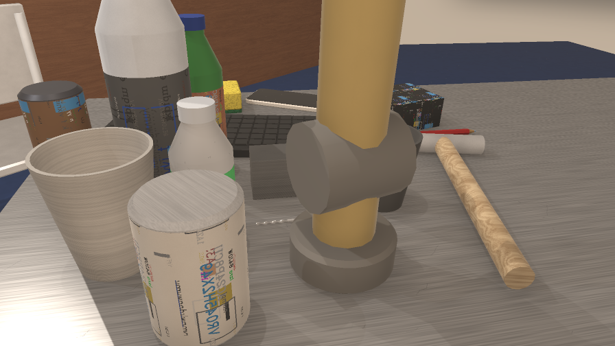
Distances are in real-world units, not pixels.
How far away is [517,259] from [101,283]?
1.154ft

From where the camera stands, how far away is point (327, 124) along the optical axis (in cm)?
30.8

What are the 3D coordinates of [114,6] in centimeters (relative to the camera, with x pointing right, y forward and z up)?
(-15.9, 34.9, 13.7)

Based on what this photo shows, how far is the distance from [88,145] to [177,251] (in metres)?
0.179

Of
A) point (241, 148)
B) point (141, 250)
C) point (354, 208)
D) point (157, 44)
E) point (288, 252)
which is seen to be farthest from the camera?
point (241, 148)

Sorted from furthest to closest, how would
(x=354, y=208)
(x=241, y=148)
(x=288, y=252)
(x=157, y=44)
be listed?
(x=241, y=148), (x=288, y=252), (x=157, y=44), (x=354, y=208)

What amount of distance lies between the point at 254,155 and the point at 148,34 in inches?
6.56

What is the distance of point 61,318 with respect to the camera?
32.3 cm

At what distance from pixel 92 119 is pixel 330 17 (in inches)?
21.36

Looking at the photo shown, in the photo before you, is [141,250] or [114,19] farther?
[114,19]

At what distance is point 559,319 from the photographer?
1.097ft

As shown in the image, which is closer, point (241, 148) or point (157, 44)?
point (157, 44)

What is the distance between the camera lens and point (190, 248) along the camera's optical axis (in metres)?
0.255

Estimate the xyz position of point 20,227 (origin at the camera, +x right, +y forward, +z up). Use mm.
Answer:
(-286, 424, -54)

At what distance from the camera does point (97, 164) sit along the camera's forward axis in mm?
381

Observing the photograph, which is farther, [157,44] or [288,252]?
[288,252]

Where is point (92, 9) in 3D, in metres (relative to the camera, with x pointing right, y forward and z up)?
(-1.231, 2.431, 0.937)

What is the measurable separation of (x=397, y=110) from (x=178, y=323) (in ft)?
1.500

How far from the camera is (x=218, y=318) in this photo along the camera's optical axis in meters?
0.290

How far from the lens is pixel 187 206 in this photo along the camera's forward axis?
26.4 cm

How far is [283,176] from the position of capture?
472 millimetres

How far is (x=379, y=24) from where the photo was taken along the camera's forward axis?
266 mm

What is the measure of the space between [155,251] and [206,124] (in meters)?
0.123
